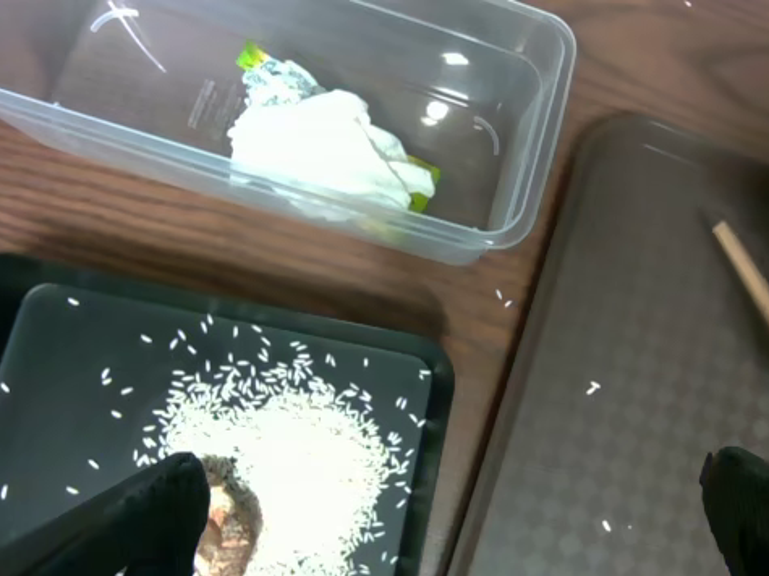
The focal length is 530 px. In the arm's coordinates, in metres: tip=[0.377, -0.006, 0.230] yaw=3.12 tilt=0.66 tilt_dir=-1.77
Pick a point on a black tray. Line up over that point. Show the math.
Black tray: at (34, 342)
Going straight down, the gripper lands at: (401, 418)
Gap right in the picture ~ -0.218 m
Gap up in the picture ~ 0.042 m
Picture right, in the arm's axes = (cos(yaw), sin(yaw)) = (cos(3.12), sin(3.12)) = (-1.000, 0.022)
Picture up, in the arm's axes = (-sin(yaw), cos(yaw)) = (-0.022, -1.000)
Move = gap right * picture right + gap up * picture up = -0.218 * (-1.000, 0.022) + 0.042 * (-0.022, -1.000) = (0.217, -0.047) m
Target = tip + move = (0.377, -0.006) + (0.217, -0.047) = (0.594, -0.053) m
Length of the move = sqrt(0.217**2 + (-0.047)**2) = 0.222 m
Lined up to begin with (within 0.02 m)? 0.222 >= 0.02, so no
